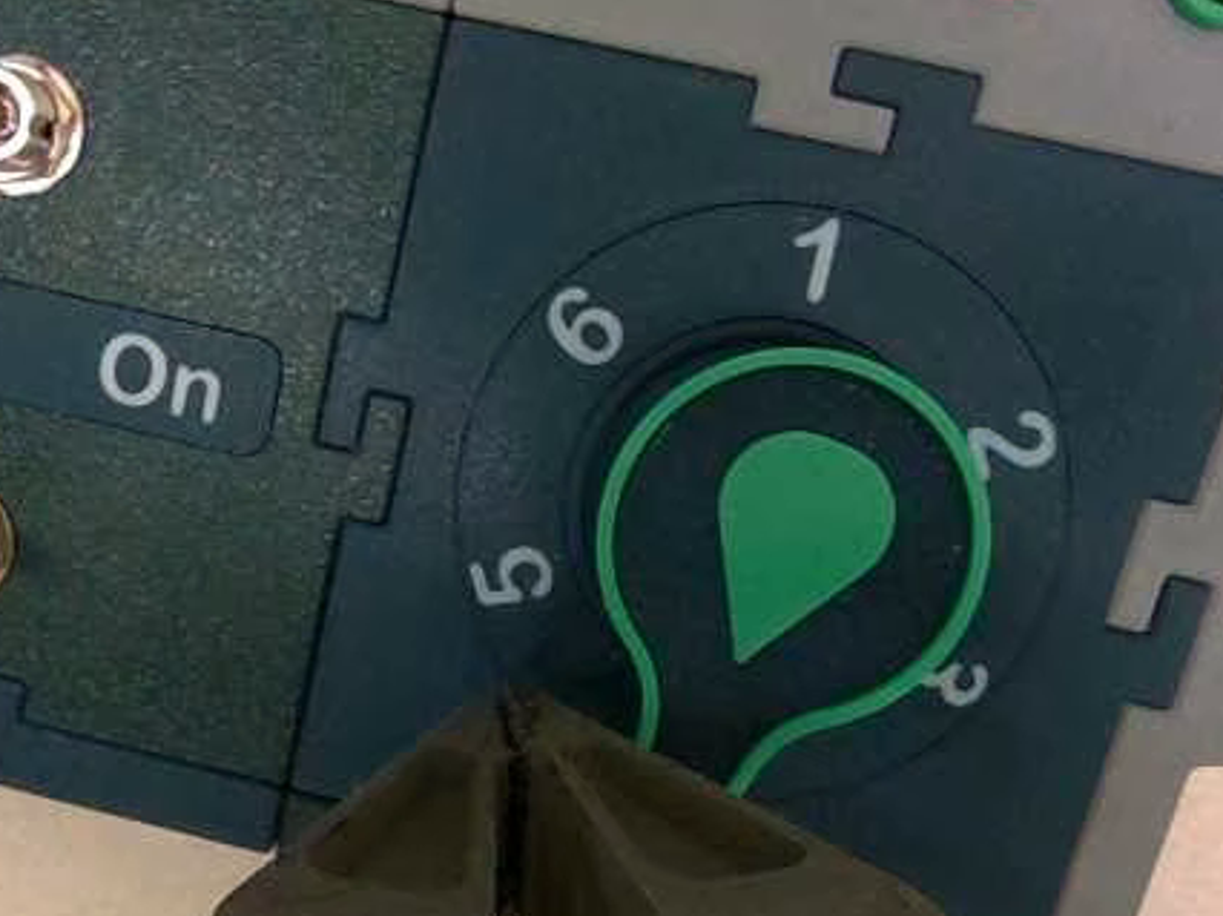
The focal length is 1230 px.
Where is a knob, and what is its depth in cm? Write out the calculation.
Position in the image: (805, 544)
Edge pixels: (604, 605), (988, 505)
Apparent size = sqrt((988 - 604)^2 + (605 - 505)^2) = 397 px
Real size ≈ 4.1 cm
Depth = focal length * real size / apparent size = 1230 * 4.1 / 397 = 12.7 cm
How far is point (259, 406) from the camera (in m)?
0.154
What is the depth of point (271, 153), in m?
0.149
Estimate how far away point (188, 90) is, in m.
0.149
